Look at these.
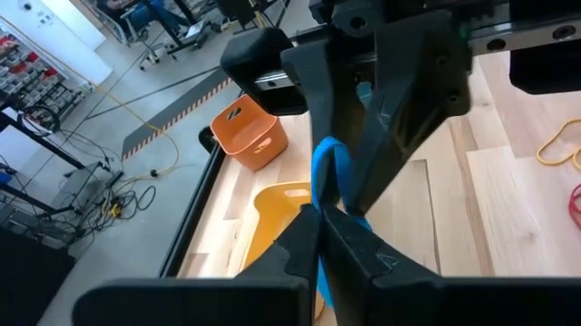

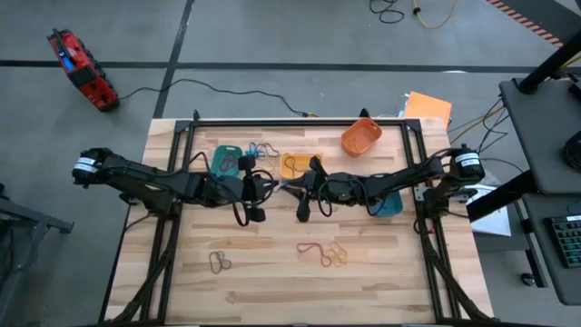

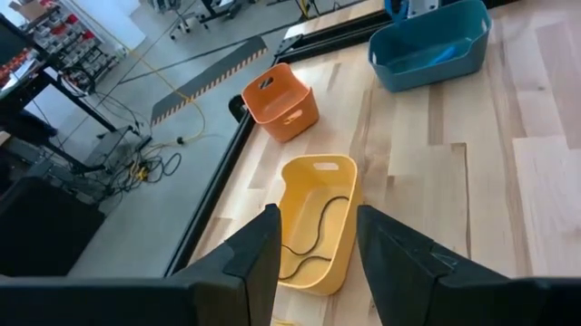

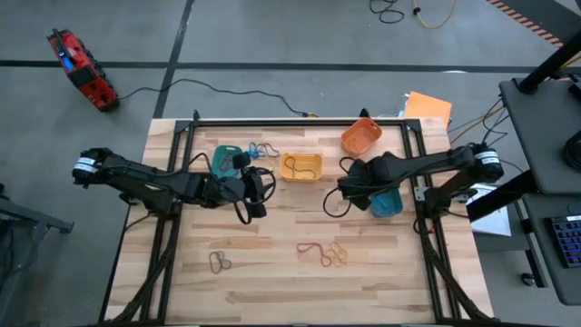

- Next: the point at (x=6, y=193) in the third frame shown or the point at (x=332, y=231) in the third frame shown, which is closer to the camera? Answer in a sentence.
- Between the point at (x=6, y=193) in the third frame shown and the point at (x=332, y=231) in the third frame shown, the lens is nearest to the point at (x=332, y=231) in the third frame shown.
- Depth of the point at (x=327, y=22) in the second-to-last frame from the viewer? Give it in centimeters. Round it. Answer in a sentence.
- The distance between the lens and the point at (x=327, y=22) in the second-to-last frame is 68 cm.
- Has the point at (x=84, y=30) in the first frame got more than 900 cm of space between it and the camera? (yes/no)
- No
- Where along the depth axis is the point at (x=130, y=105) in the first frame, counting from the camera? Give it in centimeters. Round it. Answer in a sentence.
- Judging by eye, the point at (x=130, y=105) in the first frame is 401 cm from the camera.
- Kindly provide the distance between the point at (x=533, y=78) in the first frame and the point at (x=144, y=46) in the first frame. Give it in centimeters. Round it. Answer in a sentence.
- Between the point at (x=533, y=78) in the first frame and the point at (x=144, y=46) in the first frame, the distance is 634 cm.
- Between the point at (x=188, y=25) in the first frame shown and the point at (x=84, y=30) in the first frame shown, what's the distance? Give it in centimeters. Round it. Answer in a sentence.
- Taking depth into account, the point at (x=188, y=25) in the first frame shown and the point at (x=84, y=30) in the first frame shown are 220 cm apart.
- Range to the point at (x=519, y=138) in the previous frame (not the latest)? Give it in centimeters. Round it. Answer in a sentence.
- The point at (x=519, y=138) in the previous frame (not the latest) is at a depth of 32 cm.
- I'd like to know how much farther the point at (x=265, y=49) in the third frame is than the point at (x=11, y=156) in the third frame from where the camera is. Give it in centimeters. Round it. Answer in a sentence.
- Measured from the camera, the point at (x=265, y=49) in the third frame sits behind the point at (x=11, y=156) in the third frame by 71 cm.
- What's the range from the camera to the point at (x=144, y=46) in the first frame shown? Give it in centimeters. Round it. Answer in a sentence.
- Along the camera's viewing axis, the point at (x=144, y=46) in the first frame shown is 536 cm out.
